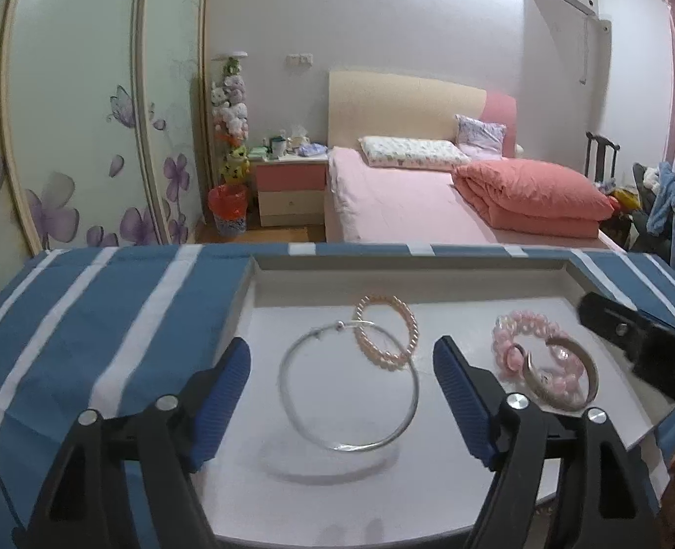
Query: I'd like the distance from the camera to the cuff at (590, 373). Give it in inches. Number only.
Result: 6.0
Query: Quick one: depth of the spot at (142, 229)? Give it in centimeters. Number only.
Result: 118.4
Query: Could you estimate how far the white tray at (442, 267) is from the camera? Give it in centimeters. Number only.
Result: 25.2
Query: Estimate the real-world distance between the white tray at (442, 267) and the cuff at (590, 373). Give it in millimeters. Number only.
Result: 156
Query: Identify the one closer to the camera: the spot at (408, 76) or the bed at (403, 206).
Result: bed at (403, 206)
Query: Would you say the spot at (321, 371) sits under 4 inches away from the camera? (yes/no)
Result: No
